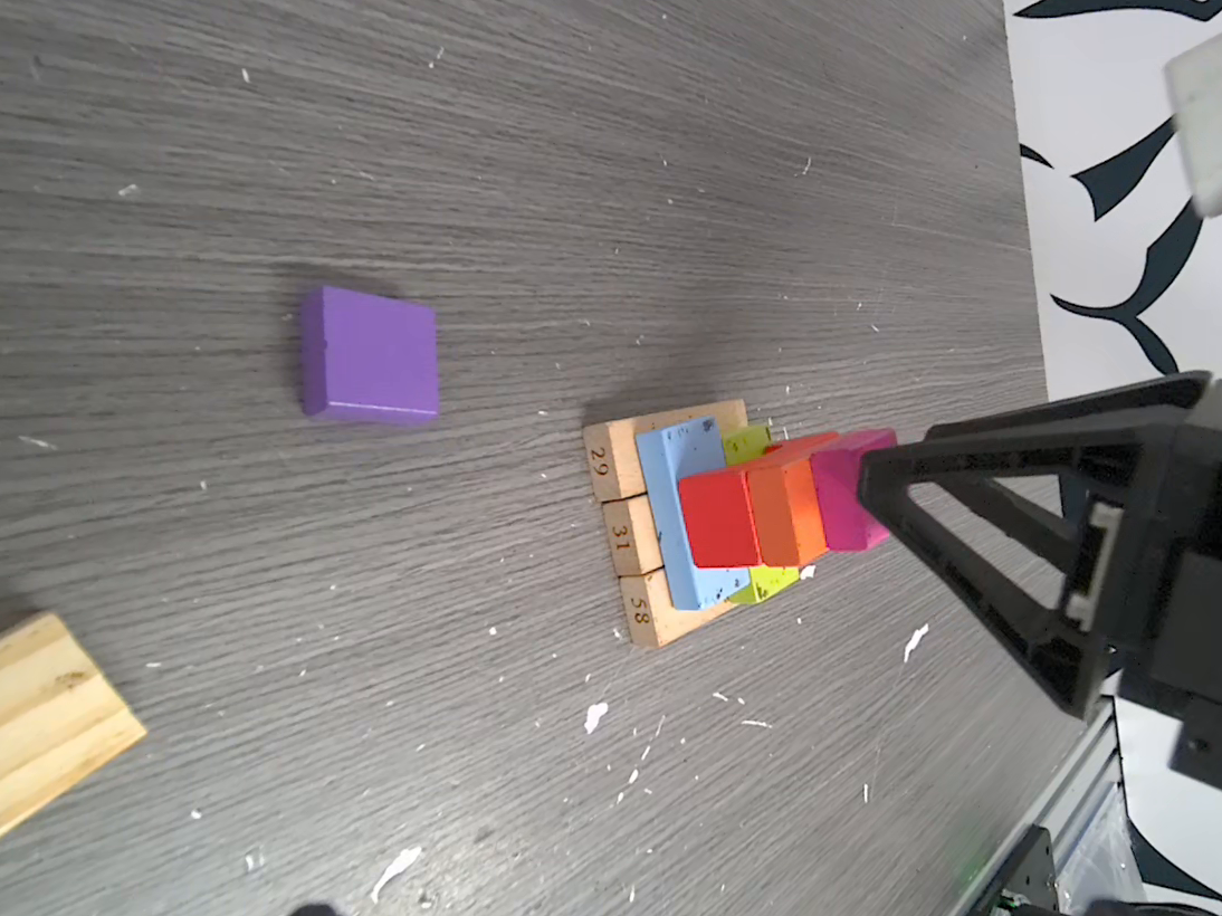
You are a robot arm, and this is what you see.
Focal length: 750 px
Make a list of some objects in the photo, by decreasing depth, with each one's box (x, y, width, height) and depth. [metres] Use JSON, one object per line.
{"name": "wooden block", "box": [619, 570, 117, 78], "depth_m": 0.262}
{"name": "wooden block", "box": [601, 495, 61, 83], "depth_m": 0.258}
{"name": "wooden block", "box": [583, 399, 164, 104], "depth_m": 0.254}
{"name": "light blue block", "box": [636, 418, 115, 193], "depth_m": 0.252}
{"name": "red block", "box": [678, 465, 83, 104], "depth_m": 0.245}
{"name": "orange block", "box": [739, 432, 99, 137], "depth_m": 0.224}
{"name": "purple block", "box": [300, 287, 139, 137], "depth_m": 0.193}

